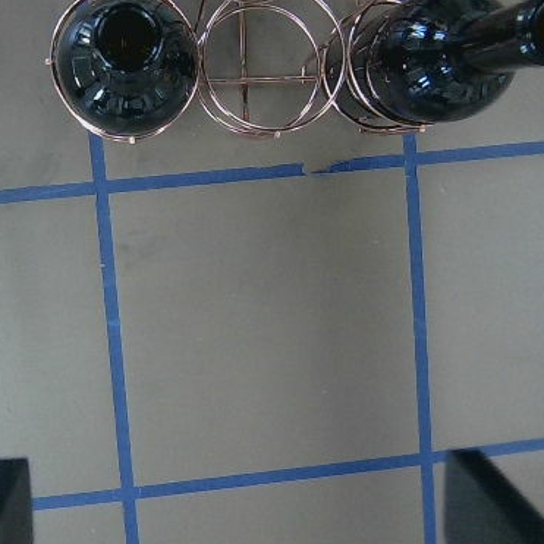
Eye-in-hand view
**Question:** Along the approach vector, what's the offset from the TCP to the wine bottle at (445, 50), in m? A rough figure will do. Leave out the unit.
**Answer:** 0.18

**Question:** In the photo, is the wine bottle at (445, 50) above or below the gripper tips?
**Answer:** above

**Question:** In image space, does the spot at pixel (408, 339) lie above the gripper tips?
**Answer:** yes

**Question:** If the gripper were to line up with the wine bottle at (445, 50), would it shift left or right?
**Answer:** right

